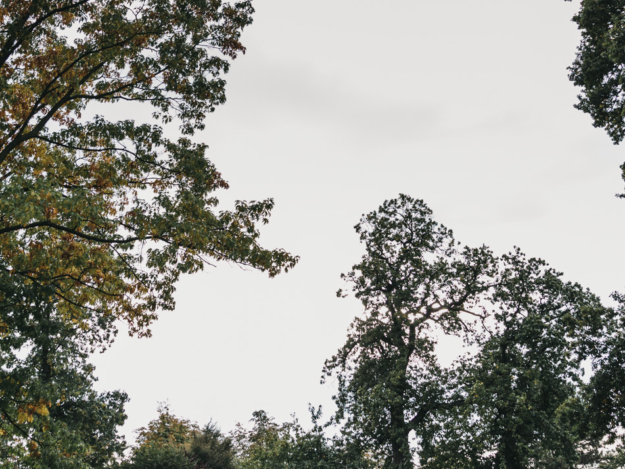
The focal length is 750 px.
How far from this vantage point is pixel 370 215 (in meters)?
32.0

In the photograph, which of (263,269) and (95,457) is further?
(95,457)

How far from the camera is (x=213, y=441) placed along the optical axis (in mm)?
37845

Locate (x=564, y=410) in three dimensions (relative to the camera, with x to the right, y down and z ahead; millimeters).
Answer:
(5100, 3532, 16365)

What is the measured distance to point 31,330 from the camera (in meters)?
14.0

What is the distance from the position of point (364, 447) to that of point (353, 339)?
4243mm

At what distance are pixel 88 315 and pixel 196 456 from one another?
2474 centimetres

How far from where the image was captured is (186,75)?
45.4ft

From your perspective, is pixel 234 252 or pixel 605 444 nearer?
pixel 234 252

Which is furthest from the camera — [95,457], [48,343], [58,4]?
[95,457]

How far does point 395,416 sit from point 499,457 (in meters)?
3.92

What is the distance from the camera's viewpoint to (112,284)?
1314 cm

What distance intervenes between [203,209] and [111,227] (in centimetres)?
165

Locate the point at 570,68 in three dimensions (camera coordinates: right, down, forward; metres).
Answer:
(6.53, -4.28, 19.35)

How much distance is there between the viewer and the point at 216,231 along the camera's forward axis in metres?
12.9

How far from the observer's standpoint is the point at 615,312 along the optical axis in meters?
16.2

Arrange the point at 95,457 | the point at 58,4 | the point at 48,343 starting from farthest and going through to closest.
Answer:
the point at 95,457, the point at 48,343, the point at 58,4

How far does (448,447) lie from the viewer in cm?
2881

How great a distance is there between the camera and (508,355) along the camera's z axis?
97.0 feet

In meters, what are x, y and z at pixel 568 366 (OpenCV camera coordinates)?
(9.05, 4.60, 28.33)

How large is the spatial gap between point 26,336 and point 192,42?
6.45 metres

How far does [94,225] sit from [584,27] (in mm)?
13206

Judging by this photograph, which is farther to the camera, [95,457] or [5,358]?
[95,457]
